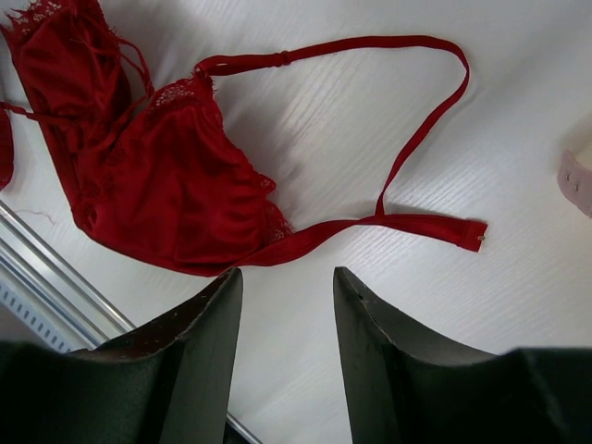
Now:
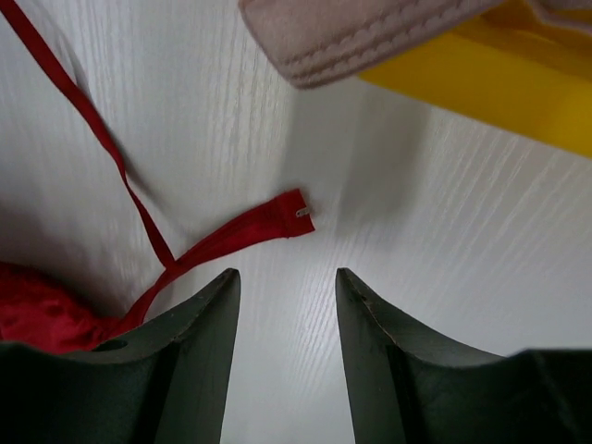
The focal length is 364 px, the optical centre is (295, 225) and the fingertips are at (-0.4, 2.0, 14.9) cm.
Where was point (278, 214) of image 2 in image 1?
[465, 230]
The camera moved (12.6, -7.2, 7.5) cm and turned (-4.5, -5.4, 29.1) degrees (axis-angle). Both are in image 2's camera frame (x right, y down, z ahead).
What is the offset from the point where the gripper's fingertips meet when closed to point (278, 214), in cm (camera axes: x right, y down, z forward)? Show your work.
In image 1: (465, 230)
Lens distortion: small
Without the rotation = (465, 230) rotated by (4.5, 5.4, -29.1) degrees = (482, 105)
Shift in x = 482 - 278 = 204 px
Pixels from centre = 482 - 295 = 187 px
Depth = (focal length · move right - pixels from centre · move ahead) / shift = (364 · 12.6 - 187 · 7.5) / 204 = (4586.4 - 1402.5) / 204 = 3183.9 / 204 = 15.6 cm
Right of the camera = (x - centre x) · depth / focal length = (278 - 295) · 15.6 / 364 = -0.7 cm
Down from the camera = (y - centre y) · depth / focal length = (214 - 225) · 15.6 / 364 = -0.5 cm
Offset = (right, down, depth) - fingertips = (-0.7, -0.5, 15.6) - (-0.4, 2.0, 14.9) = (-0.3, -2.5, 0.7) cm
Between the fingers? no
